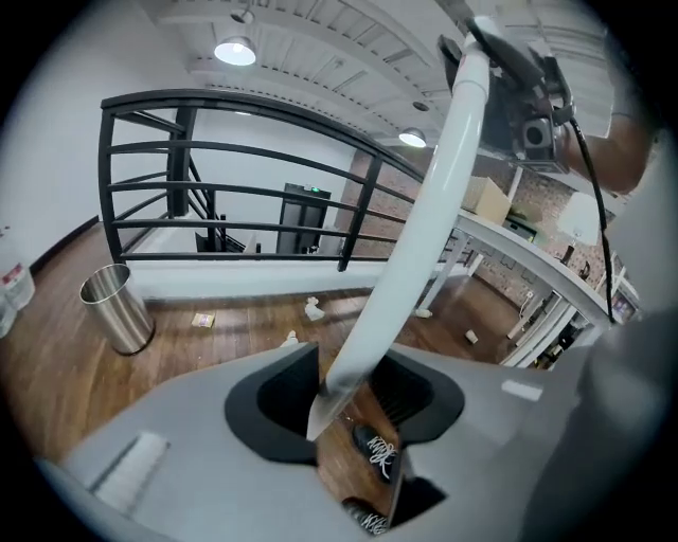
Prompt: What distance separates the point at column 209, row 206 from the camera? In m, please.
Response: Roughly 2.372 meters from the viewpoint.

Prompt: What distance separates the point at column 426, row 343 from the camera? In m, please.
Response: Roughly 0.907 meters from the viewpoint.

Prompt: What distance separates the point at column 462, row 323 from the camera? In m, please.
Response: Roughly 1.207 meters from the viewpoint.

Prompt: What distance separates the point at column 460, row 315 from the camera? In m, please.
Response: Roughly 1.303 meters from the viewpoint.

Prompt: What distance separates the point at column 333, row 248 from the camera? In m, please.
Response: Roughly 6.610 meters from the viewpoint.

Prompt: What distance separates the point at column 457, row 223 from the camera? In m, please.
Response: Roughly 0.547 meters from the viewpoint.

